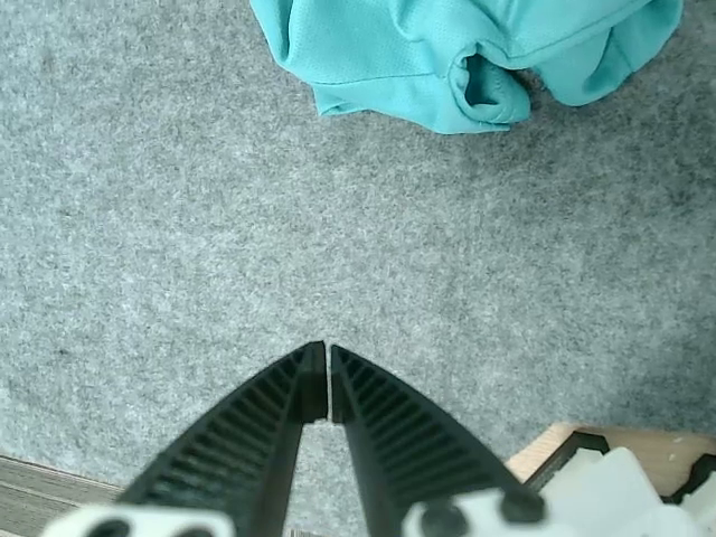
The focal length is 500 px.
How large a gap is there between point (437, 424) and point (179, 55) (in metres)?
0.226

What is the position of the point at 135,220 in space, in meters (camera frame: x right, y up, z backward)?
(-0.116, 0.026, -0.268)

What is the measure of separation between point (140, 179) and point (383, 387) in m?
0.206

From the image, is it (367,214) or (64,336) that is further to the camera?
(64,336)

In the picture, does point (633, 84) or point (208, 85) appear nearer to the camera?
point (633, 84)

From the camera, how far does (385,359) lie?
24.9 cm

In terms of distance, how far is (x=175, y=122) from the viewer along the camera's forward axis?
254 mm

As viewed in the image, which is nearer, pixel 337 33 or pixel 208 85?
pixel 337 33

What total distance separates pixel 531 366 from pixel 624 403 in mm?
42

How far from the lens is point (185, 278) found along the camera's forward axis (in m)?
0.267

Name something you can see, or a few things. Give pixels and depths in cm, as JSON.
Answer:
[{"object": "teal shirt", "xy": [448, 52], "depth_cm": 18.0}]

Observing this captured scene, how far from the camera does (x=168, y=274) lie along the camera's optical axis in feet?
0.883

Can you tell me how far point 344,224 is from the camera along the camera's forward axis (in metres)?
0.243

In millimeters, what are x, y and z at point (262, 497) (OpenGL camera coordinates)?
(-15, -37, -83)

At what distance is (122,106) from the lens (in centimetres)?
25.9

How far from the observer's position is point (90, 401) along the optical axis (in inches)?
11.60

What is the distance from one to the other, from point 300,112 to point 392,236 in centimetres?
7.3

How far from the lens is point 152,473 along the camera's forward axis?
8.6cm
